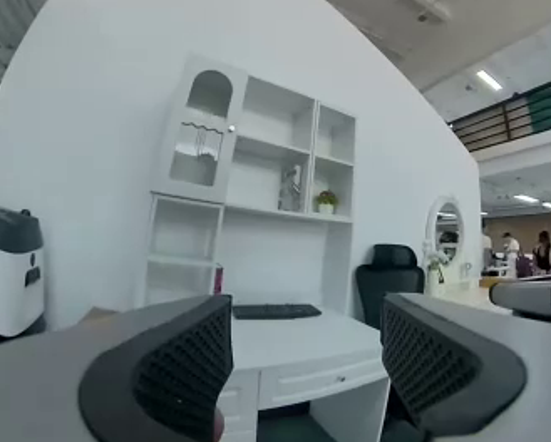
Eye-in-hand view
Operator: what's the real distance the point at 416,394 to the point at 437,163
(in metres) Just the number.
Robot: 2.59
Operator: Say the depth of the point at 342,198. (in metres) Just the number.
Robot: 1.46
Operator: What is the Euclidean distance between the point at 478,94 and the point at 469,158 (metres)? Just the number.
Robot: 4.69
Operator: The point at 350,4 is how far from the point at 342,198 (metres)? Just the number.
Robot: 5.95
